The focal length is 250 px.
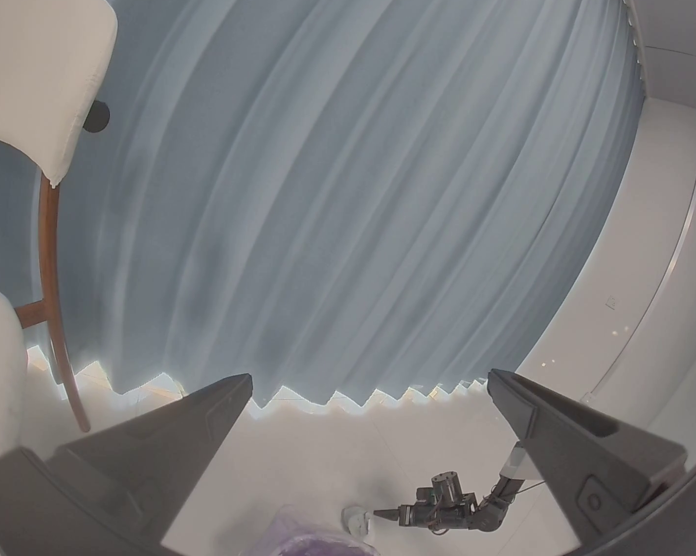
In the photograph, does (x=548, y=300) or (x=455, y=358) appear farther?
(x=548, y=300)

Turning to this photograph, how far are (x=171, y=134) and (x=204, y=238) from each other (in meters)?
0.200

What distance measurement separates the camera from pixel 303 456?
70.2 centimetres

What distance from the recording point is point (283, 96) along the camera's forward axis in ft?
1.236

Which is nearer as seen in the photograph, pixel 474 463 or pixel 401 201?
pixel 401 201

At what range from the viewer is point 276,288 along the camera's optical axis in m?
0.592

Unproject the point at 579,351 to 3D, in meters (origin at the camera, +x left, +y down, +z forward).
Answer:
(-1.619, 0.565, 1.357)

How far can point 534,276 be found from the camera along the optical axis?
98.9 cm

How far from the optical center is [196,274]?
472 millimetres

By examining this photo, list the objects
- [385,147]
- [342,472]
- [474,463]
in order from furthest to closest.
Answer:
1. [474,463]
2. [342,472]
3. [385,147]

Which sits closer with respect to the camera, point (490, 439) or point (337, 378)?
point (337, 378)

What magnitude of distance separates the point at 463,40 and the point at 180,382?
1102mm

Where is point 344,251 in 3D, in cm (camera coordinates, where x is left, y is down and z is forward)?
(0.9, -5.8, 55.5)

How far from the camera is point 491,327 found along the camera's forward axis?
3.429 ft

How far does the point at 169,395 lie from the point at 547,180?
1.444m

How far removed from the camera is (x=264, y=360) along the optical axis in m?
0.659

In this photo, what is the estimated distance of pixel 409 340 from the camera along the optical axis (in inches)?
32.94

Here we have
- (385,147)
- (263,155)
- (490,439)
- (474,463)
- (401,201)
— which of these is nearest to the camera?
(263,155)

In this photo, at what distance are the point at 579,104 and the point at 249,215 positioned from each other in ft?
3.966

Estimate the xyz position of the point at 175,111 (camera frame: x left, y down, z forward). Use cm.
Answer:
(27.8, -25.3, 30.4)

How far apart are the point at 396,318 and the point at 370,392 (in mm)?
320

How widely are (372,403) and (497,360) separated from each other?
83.6 cm

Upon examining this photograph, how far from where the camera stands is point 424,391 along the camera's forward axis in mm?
1116
